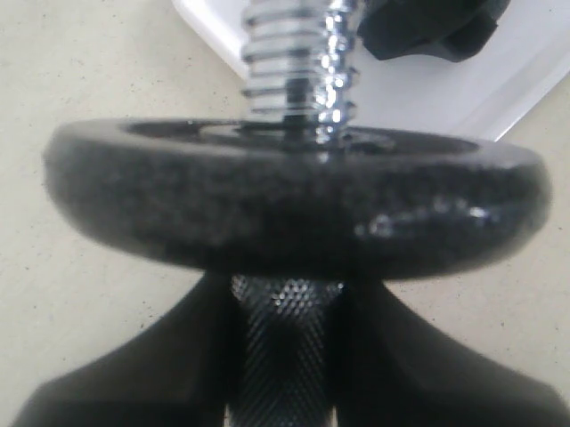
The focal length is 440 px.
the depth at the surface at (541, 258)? Relative to the camera, the surface at (541, 258) sits at a depth of 8.7 inches.
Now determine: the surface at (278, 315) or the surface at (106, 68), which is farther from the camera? Of the pair the surface at (278, 315) and the surface at (106, 68), the one farther out is the surface at (106, 68).
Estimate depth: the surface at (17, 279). From where the picture was taken, the surface at (17, 279) is about 9.1 inches away.
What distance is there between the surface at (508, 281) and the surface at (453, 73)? The actual distance between the surface at (508, 281) and the surface at (453, 73) is close to 4.7 inches.
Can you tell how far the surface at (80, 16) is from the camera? The surface at (80, 16) has a depth from the camera of 11.2 inches.
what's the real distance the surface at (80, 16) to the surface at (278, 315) The 3D distance between the surface at (80, 16) and the surface at (278, 315) comes to 10.7 inches.
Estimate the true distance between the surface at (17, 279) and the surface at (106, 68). A string stretched from the surface at (17, 279) to the surface at (106, 68) would measure 5.2 inches.
